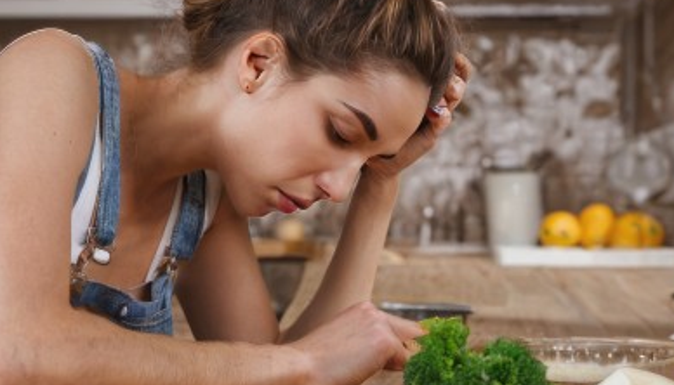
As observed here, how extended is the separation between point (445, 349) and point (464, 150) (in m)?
3.53

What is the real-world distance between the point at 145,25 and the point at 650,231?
6.67 feet

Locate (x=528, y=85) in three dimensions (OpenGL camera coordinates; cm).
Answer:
(71, 39, -441)

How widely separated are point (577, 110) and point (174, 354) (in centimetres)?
356

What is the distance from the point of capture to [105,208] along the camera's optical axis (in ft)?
4.00

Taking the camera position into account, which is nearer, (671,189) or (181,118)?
(181,118)

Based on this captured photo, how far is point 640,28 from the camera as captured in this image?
4.31 metres

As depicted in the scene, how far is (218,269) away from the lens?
161 cm

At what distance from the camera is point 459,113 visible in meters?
4.38

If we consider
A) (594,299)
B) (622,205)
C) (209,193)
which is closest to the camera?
(209,193)

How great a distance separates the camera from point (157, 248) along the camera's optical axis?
1.44 metres

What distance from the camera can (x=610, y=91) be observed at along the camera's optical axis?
440cm

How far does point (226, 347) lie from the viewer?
1069 millimetres

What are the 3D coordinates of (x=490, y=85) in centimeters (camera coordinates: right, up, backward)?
(57, 39, -441)

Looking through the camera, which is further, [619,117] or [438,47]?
[619,117]

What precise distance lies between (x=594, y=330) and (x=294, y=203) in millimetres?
615

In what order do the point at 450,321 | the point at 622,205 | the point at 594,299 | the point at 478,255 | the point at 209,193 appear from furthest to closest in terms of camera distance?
the point at 622,205
the point at 478,255
the point at 594,299
the point at 209,193
the point at 450,321

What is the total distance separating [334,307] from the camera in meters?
1.63

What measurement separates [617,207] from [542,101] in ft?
1.55

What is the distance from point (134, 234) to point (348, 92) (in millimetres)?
375

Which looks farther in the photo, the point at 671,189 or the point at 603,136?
the point at 603,136

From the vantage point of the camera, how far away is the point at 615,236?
3.33m

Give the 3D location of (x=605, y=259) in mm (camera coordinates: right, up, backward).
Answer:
(683, -170, -3045)
